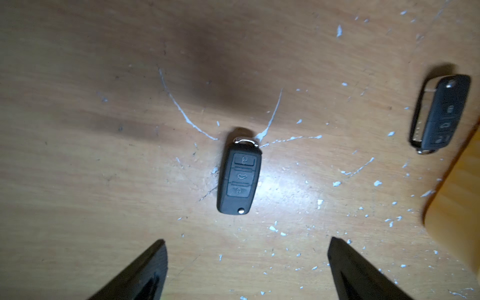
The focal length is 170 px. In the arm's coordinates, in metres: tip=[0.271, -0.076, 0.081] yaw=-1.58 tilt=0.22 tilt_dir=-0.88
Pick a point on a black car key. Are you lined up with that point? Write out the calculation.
Black car key: at (240, 168)
Where the gripper would land: (235, 191)
Offset right in the image ≈ 0.006 m
Offset up in the image ≈ 0.020 m
Image right, in the arm's axes = (cos(yaw), sin(yaw)) = (cos(-1.58), sin(-1.58)) = (-0.009, -1.000)
Image up, in the arm's axes = (-sin(yaw), cos(yaw)) = (1.000, -0.009)
Move = offset right * image right + offset up * image up = 0.006 * (-0.009, -1.000) + 0.020 * (1.000, -0.009) = (0.020, -0.006) m
Goal = tip + move = (0.271, -0.076) + (0.020, -0.006) = (0.291, -0.082) m
Length of the move = sqrt(0.020^2 + (-0.006)^2) = 0.021 m
Lined up (within 0.02 m)? 0.021 >= 0.02, so no
